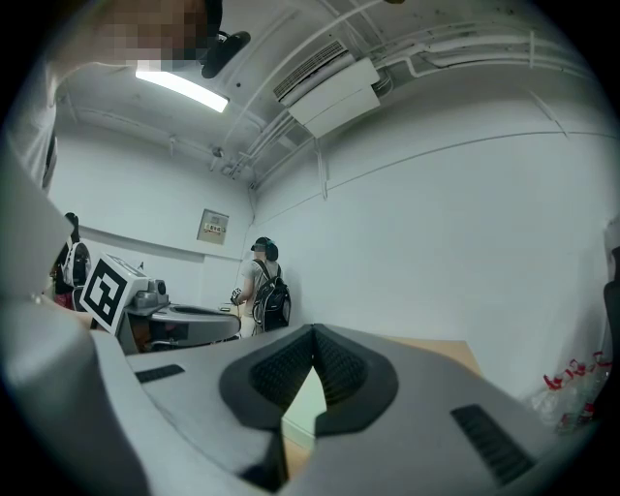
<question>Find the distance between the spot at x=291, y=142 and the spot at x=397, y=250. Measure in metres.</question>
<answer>It comes to 2.280 metres.</answer>
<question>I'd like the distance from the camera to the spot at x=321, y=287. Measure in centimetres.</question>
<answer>143.2 centimetres or so.</answer>
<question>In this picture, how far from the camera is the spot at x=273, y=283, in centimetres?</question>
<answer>About 118.4 centimetres from the camera.</answer>
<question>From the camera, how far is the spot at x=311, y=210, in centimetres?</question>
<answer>The depth is 175.1 centimetres.</answer>
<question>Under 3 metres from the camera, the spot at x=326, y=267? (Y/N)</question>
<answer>Y</answer>
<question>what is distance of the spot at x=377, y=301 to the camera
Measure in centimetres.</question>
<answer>Approximately 104.8 centimetres.</answer>
